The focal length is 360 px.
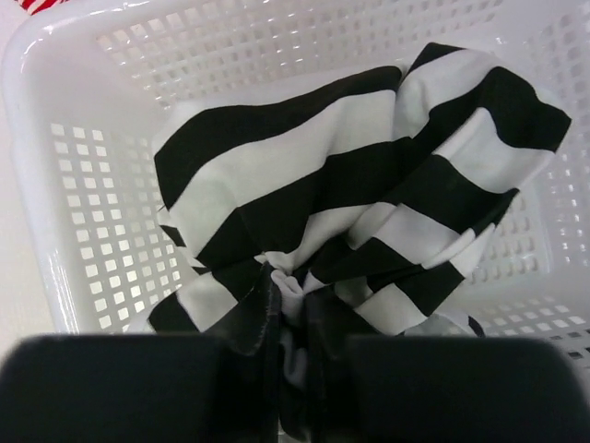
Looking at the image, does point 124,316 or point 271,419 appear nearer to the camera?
point 271,419

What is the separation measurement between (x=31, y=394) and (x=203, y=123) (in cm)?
11.9

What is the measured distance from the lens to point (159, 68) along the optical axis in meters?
0.229

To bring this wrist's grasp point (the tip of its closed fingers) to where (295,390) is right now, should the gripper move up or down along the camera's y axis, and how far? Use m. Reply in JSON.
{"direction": "down", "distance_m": 0.025}

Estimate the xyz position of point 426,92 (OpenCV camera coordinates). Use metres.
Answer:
(0.046, -0.048, 0.130)

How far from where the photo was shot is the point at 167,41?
0.208m

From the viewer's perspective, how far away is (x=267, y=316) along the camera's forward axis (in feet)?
0.299

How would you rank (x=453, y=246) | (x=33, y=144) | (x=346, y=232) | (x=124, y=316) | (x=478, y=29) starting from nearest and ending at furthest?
(x=453, y=246) < (x=346, y=232) < (x=33, y=144) < (x=124, y=316) < (x=478, y=29)

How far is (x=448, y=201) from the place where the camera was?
4.68 inches

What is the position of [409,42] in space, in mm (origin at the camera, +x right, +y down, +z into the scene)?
(79, -129, 253)

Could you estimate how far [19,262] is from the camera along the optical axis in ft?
1.002

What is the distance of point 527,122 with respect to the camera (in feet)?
0.386

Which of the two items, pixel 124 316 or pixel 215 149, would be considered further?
pixel 124 316

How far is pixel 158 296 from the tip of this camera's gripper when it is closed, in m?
0.142

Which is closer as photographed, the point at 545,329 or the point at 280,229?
the point at 280,229

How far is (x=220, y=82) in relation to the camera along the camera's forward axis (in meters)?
0.257

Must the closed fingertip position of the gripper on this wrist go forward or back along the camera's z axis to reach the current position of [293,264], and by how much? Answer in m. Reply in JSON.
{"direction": "back", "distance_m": 0.022}

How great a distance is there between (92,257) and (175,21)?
0.462 ft

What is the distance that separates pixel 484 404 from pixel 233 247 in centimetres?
11.4

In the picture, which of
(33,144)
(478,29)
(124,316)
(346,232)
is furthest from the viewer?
(478,29)

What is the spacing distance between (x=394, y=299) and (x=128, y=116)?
0.221m

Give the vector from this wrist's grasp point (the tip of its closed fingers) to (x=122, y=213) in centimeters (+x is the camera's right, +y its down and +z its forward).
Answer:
(-11.4, -2.7, 8.6)

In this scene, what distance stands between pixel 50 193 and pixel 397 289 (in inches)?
7.33

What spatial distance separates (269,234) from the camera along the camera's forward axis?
0.128 meters

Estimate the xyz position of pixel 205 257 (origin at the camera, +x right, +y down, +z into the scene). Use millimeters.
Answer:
(-36, 12, 140)

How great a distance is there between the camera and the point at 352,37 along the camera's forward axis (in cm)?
23.7

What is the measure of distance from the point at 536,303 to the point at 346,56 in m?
0.226
